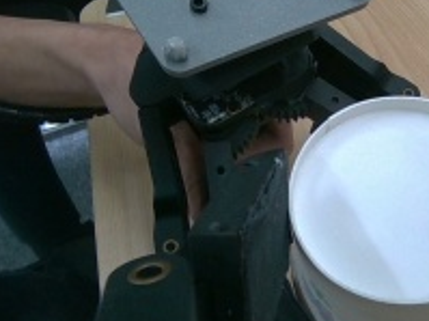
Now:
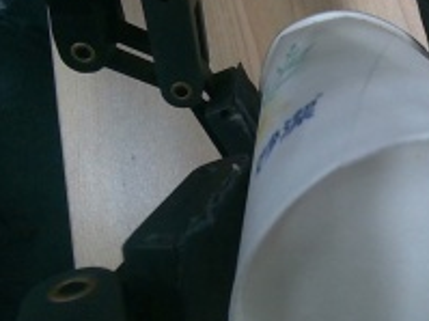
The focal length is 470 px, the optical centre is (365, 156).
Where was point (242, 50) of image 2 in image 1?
hidden
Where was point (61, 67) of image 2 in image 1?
hidden
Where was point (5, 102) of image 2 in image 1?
out of view
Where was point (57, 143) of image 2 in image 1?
out of view
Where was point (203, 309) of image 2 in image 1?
on the gripper
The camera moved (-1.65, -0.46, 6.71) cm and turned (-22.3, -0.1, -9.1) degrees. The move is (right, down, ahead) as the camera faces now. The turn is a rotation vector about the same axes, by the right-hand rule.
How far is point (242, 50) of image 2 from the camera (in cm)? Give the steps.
Match in image 1: hidden, so can't triangulate
Depth ≈ 20.5 cm
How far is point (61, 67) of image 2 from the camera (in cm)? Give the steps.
Match in image 1: hidden, so can't triangulate
Depth ≈ 20.6 cm
